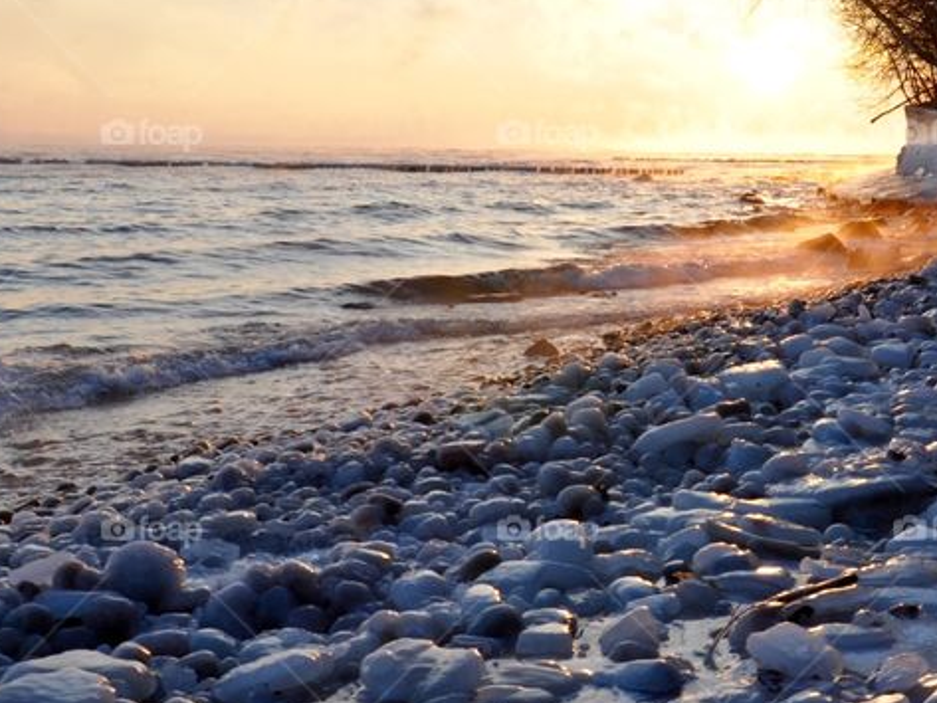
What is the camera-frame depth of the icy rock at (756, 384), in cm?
606.2
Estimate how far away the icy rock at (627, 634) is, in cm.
317.7
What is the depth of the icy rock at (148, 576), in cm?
377.9
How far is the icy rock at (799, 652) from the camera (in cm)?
293.6
